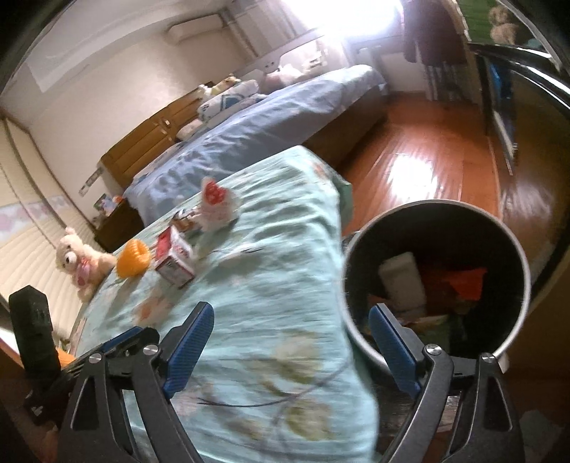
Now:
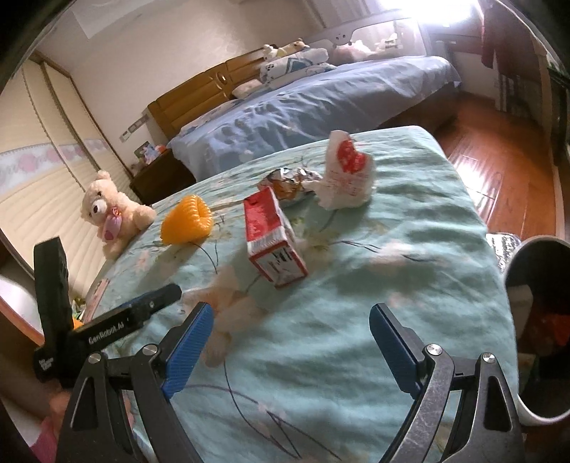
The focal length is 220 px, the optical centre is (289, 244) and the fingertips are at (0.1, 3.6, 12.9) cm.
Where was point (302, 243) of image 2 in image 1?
[196, 258]
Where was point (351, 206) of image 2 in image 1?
[223, 226]
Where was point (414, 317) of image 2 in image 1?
[245, 289]
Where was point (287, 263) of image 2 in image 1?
[178, 270]
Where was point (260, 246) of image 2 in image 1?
[159, 262]
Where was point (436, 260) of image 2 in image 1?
[263, 249]
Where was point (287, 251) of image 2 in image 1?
[174, 262]
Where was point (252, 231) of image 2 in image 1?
[159, 254]
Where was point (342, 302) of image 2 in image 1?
[208, 288]
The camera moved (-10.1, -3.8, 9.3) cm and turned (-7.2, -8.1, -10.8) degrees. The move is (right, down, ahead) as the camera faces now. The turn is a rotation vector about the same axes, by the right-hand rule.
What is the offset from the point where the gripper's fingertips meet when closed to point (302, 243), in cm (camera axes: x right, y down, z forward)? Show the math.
In image 1: (196, 258)
Lens distortion: too large to triangulate
Depth ≈ 21.4 cm
Right of the camera = (x - centre x) * depth / focal length = (302 - 289) * 21.4 / 220 = 1.3 cm
Down from the camera = (y - centre y) * depth / focal length = (243 - 244) * 21.4 / 220 = -0.1 cm
From the fingertips = (right, down, depth) - fingertips = (1.3, -0.1, 21.4) - (0.1, 3.6, 12.9) = (1.2, -3.7, 8.5) cm
Would closing now pinch that exact spot? no
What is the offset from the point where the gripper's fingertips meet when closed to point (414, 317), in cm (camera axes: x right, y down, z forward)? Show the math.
In image 1: (245, 289)
Lens distortion: too large to triangulate
Depth ≈ 12.3 cm
Right of the camera ≈ 8.3 cm
Down from the camera ≈ 4.8 cm
From the fingertips = (right, down, depth) - fingertips = (8.3, 4.8, 12.3) - (0.1, 3.6, 12.9) = (8.2, 1.2, -0.6) cm
Would closing now pinch that exact spot? no
